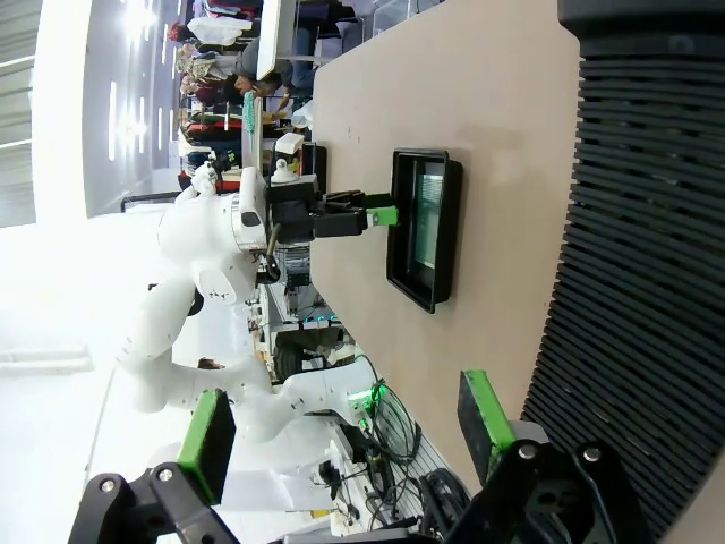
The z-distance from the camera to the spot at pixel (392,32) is 56 centimeters.
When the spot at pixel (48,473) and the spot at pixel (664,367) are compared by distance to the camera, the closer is the spot at pixel (664,367).
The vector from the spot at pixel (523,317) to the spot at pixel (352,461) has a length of 102 centimeters.
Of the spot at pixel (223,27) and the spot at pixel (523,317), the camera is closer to the spot at pixel (523,317).
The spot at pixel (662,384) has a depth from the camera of 21 centimeters.
